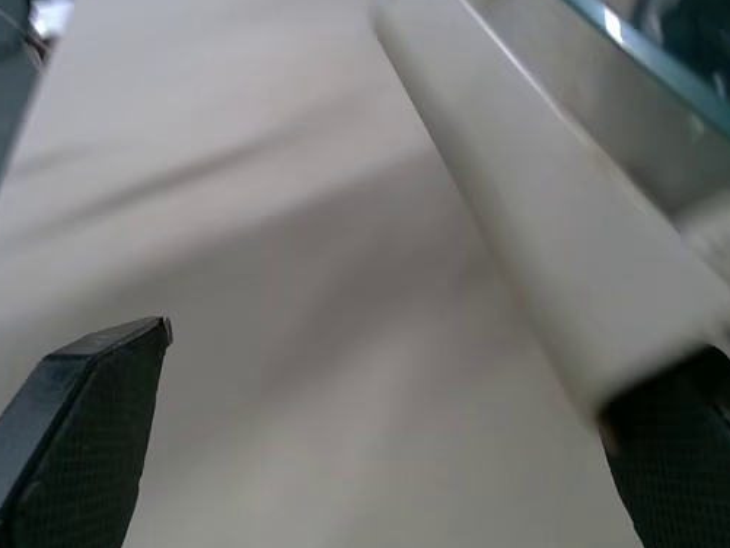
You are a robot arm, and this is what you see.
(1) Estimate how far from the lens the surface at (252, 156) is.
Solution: ~324 mm
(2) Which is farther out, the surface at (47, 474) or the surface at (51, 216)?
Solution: The surface at (51, 216)
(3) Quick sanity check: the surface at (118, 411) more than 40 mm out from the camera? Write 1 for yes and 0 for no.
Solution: 1
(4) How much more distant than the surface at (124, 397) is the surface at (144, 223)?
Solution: ~202 mm
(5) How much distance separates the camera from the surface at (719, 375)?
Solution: ~71 mm
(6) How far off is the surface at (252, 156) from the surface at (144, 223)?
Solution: ~75 mm
